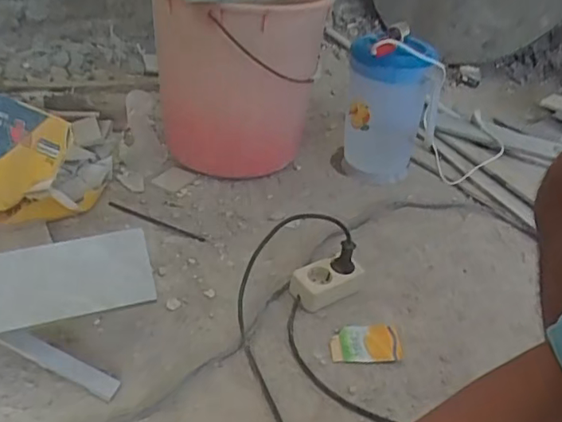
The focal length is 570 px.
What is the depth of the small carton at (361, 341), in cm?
78.9
